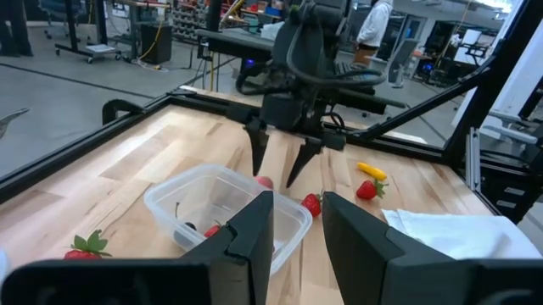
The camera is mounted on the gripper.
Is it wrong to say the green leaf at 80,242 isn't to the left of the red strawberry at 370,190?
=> yes
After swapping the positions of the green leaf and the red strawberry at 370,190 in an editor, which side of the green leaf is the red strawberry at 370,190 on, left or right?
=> left
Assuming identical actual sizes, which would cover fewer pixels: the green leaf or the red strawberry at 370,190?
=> the red strawberry
